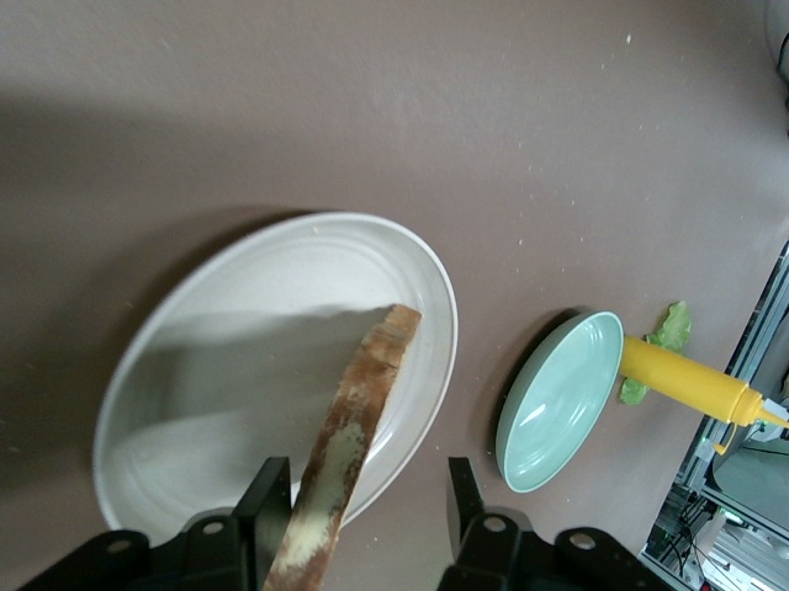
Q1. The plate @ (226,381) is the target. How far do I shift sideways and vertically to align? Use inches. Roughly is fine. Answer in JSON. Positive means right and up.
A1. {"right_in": -3, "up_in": 1}

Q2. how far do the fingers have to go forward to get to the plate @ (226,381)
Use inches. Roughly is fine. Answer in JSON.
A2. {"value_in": 3}

